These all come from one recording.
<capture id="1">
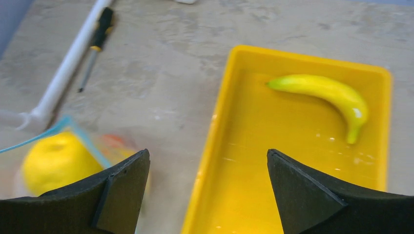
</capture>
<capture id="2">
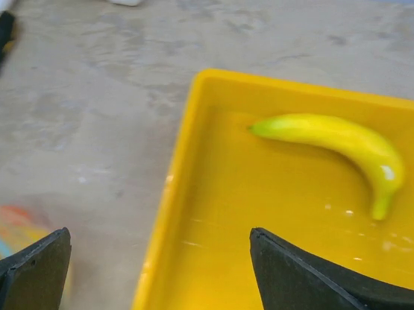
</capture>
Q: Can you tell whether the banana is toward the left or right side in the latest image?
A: right
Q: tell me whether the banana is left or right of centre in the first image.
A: right
